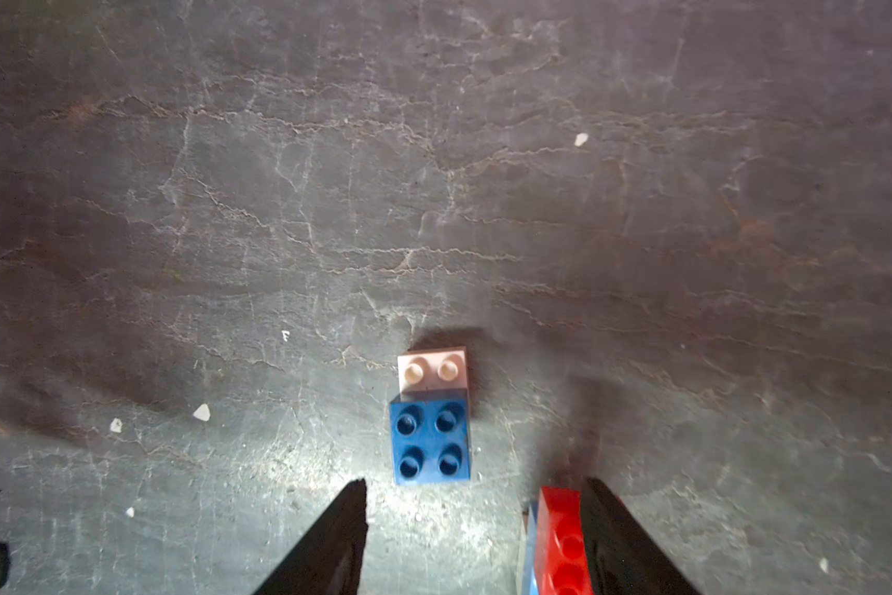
Are the gripper fingertips closer than 7 cm to the square blue brick located at <428, 416>? yes
